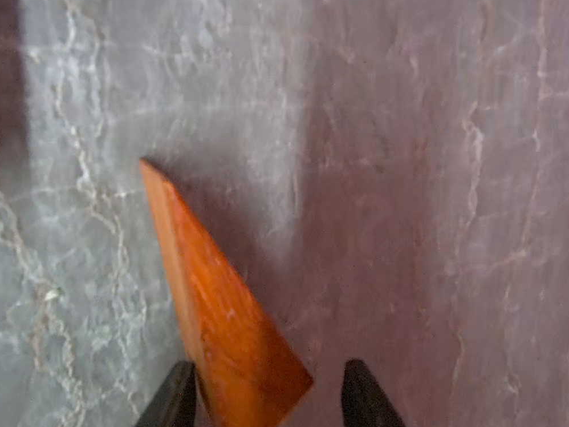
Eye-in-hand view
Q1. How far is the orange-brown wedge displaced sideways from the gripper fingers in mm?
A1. 2 mm to the left

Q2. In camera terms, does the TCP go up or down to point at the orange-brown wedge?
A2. up

